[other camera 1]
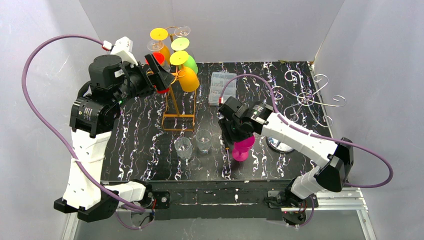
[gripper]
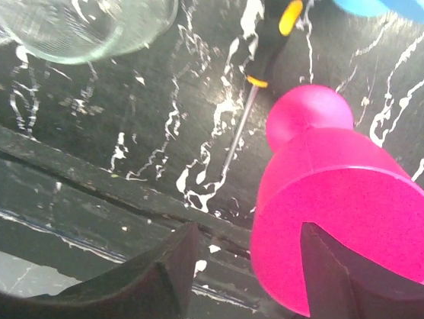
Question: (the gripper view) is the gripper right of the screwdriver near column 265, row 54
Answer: No.

